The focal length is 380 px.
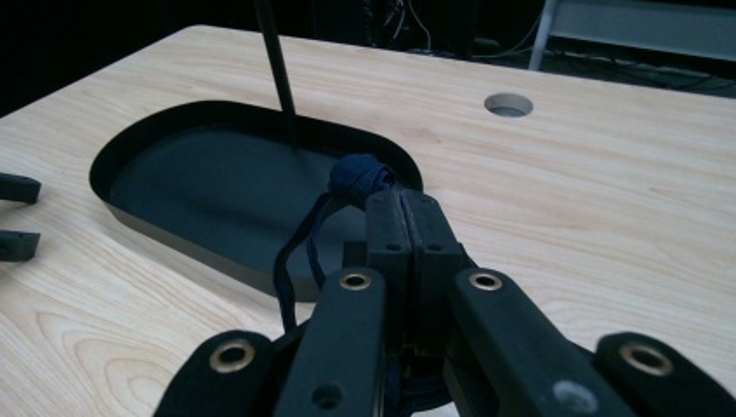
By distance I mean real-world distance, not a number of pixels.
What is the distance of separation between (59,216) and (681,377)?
40.9 cm

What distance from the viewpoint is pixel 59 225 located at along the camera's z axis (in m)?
0.314

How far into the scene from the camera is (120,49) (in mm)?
1025

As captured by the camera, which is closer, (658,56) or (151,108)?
(151,108)

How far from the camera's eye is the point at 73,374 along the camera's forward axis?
0.222 meters

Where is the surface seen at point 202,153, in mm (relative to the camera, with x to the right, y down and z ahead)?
(-161, -55, 368)

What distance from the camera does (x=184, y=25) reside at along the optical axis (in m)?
1.206

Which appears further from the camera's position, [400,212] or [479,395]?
[400,212]

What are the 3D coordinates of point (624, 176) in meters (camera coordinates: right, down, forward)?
(0.211, -0.027, 0.306)

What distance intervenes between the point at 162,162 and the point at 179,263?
136mm

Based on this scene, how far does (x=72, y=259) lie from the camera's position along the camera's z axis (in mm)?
286

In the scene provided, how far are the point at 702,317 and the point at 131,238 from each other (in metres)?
0.393

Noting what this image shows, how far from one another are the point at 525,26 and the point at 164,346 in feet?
6.450

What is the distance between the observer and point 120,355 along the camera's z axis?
0.750ft

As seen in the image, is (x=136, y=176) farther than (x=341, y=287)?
Yes

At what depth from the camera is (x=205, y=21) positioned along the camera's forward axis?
128.5 cm

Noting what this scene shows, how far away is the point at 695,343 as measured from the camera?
209 mm

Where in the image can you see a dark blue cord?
[283,264]
